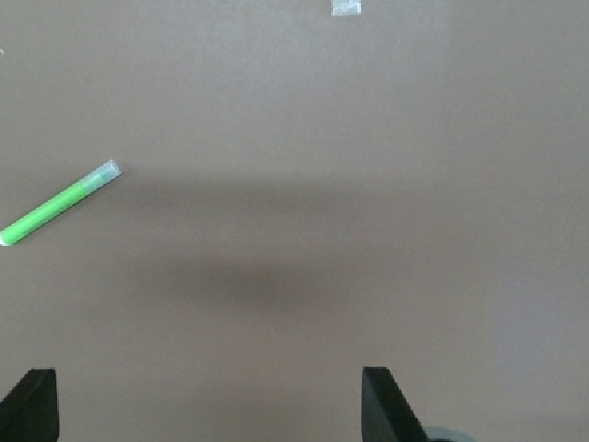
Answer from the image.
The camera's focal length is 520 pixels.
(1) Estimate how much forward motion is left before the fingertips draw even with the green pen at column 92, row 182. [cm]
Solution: 30.7
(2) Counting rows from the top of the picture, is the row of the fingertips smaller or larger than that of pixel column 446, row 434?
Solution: smaller
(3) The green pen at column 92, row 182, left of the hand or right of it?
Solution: left
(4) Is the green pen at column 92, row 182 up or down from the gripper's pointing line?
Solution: up
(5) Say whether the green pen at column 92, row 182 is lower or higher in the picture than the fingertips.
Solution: higher
